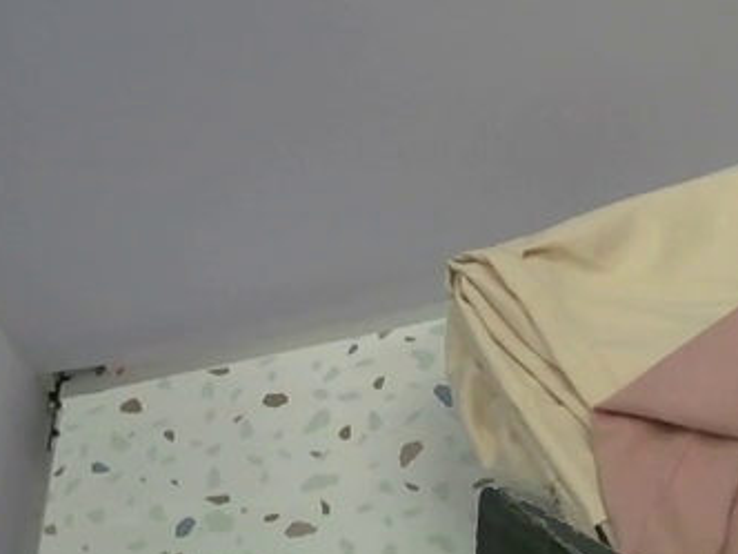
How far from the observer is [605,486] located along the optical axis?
0.371 metres

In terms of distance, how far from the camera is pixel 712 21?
55.6 centimetres

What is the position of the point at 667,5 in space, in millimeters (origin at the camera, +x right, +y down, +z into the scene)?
(173, -157, 546)

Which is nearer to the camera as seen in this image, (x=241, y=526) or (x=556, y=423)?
(x=556, y=423)

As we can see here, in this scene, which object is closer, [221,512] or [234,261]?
[221,512]

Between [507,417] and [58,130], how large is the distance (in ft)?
1.118

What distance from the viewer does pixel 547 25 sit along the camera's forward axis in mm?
546

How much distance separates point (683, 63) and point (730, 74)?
0.108 ft

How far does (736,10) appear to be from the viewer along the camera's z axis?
55.2cm

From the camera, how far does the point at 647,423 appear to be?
1.268ft

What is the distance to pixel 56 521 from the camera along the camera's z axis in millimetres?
574

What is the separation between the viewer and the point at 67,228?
0.607 metres

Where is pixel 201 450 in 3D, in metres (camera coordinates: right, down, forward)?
(-0.120, 0.123, 0.601)

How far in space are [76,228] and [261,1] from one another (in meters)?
0.212

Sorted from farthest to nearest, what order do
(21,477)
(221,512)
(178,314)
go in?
(178,314)
(21,477)
(221,512)

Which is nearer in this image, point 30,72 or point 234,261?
point 30,72

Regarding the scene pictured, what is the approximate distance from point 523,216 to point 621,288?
0.584 feet

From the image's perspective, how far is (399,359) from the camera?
633mm

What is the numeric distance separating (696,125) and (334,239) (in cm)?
25.2

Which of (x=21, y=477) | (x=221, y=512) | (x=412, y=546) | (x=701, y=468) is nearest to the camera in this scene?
(x=701, y=468)

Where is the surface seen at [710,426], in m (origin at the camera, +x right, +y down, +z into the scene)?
(0.141, 0.063, 0.372)

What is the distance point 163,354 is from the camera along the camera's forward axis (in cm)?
68.4

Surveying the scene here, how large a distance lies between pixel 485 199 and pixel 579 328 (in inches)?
8.03
